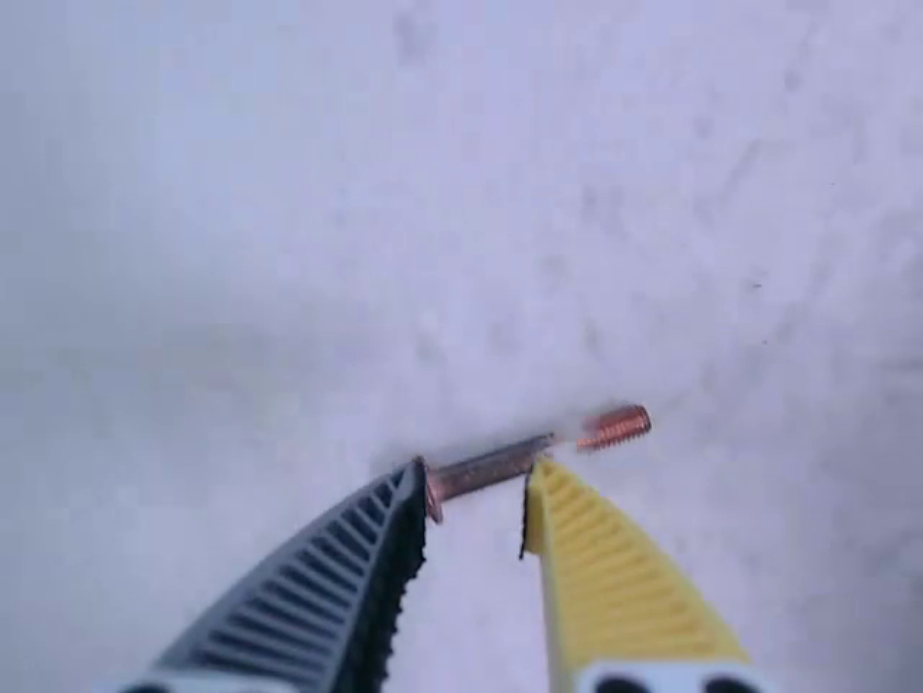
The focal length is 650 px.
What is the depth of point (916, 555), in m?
0.19
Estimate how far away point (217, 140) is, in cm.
18.5
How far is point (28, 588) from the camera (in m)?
0.20
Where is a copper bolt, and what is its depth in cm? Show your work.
Location: (620, 425)
Edges: (579, 439), (648, 416)
Apparent size = √((648 - 579)² + (439 - 416)²) = 73 px
Actual size ≈ 2.0 cm
Distance = focal length × actual size / apparent size = 650 × 2.0 / 73 = 17.8 cm
